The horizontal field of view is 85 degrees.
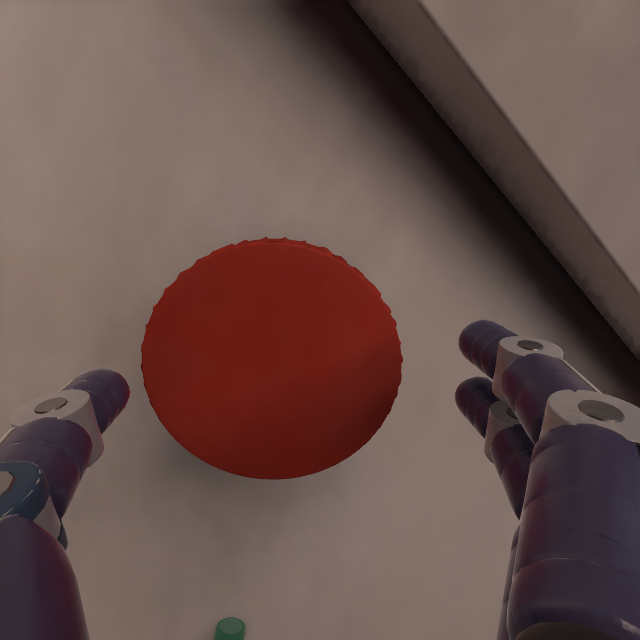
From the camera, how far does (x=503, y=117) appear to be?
0.542ft

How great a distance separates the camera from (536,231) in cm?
22.7

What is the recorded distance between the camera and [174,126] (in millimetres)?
200

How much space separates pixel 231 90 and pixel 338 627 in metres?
0.45

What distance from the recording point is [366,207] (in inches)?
8.66

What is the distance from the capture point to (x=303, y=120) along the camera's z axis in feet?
0.67

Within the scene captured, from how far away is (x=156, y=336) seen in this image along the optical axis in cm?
15.2

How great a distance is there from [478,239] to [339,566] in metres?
0.30

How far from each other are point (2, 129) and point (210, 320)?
0.18 m

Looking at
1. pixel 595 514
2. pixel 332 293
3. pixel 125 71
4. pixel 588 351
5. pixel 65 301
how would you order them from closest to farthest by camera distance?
pixel 595 514
pixel 332 293
pixel 125 71
pixel 65 301
pixel 588 351

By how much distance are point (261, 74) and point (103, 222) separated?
0.13m

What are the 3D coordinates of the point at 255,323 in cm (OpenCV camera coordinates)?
(-2.9, 0.2, 15.3)

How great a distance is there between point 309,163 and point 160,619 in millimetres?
402

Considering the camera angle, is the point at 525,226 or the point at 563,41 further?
the point at 525,226

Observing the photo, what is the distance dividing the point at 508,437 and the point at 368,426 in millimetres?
81

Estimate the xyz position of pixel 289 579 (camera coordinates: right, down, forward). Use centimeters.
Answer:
(-2.7, 23.0, 30.7)

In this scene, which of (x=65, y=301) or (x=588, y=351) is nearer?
(x=65, y=301)

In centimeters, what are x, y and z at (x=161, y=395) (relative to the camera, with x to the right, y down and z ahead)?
(-7.4, 3.5, 16.0)

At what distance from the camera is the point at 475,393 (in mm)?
123

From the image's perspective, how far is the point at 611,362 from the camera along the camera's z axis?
0.26m

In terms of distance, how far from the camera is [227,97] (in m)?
0.20

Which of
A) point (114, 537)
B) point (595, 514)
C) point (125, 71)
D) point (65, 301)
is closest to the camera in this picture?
point (595, 514)

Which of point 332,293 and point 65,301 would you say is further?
point 65,301
